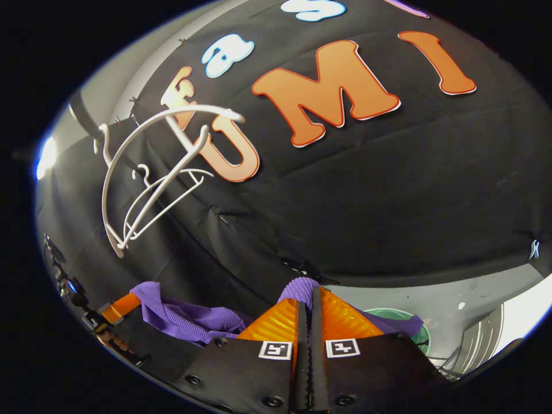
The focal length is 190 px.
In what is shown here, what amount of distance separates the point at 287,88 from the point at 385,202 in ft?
1.91

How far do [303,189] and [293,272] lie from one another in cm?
64.3

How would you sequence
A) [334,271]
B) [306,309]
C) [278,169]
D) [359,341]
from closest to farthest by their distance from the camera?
[359,341]
[306,309]
[278,169]
[334,271]

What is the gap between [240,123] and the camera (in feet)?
2.04

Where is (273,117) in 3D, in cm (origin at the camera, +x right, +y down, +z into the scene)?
(-2.0, -34.6, 56.1)

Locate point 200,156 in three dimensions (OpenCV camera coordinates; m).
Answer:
(-0.365, -0.270, 0.795)

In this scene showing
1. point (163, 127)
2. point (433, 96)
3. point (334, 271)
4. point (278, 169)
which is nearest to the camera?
point (433, 96)

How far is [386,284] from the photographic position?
950mm

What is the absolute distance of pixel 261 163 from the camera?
708 mm

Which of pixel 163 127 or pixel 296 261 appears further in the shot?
pixel 296 261

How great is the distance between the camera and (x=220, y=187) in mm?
905

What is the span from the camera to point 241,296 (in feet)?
2.73

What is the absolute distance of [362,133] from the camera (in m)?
0.49

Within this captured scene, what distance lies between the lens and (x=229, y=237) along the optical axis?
39.48 inches

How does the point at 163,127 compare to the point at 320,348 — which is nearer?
the point at 320,348

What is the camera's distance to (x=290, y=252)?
106.9cm

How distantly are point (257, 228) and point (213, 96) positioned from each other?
80.1 centimetres

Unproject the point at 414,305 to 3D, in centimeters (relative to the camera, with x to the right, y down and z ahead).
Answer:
(81.8, 69.1, 73.2)

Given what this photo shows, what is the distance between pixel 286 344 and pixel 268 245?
1045mm

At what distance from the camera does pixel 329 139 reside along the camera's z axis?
54.9cm

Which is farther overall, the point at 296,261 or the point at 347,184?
the point at 296,261

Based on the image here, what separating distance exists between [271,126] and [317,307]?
0.62 m

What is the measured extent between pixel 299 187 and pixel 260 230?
438mm
